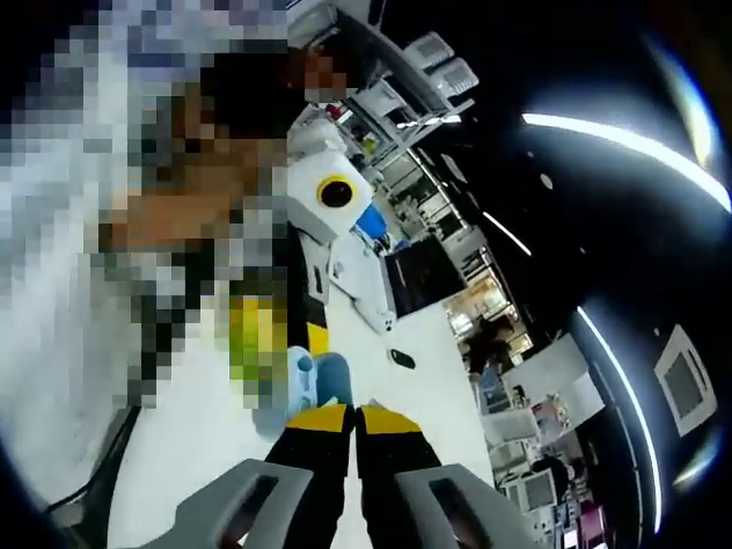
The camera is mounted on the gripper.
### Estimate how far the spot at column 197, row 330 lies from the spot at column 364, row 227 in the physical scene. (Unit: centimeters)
~97.8 cm

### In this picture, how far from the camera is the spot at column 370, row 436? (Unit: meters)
About 0.076 m from the camera.

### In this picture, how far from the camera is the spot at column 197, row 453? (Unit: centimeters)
That's 15.4 cm.

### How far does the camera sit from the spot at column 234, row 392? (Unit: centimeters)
It's about 24.3 cm away.

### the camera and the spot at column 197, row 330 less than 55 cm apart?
yes

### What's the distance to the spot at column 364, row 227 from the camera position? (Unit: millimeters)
Approximately 1161 mm.

